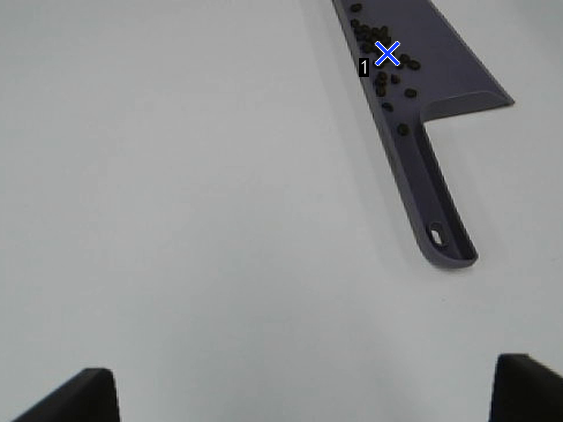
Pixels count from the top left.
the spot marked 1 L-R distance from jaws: right by 0.078 m
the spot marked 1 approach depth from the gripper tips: 0.397 m
